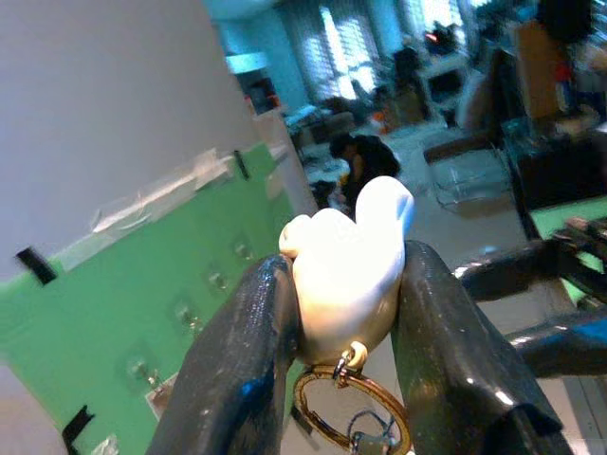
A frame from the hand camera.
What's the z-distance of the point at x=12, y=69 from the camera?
0.412 m
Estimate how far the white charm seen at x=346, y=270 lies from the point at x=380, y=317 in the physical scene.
0.012 m
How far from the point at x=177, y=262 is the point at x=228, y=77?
0.436 m
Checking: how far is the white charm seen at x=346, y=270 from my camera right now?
0.081 m
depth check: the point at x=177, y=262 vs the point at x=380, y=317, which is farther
The point at x=177, y=262
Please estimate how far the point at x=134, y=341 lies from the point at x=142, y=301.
0.049 m
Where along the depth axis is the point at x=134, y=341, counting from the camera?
0.454 m
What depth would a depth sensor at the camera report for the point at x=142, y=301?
0.479 m
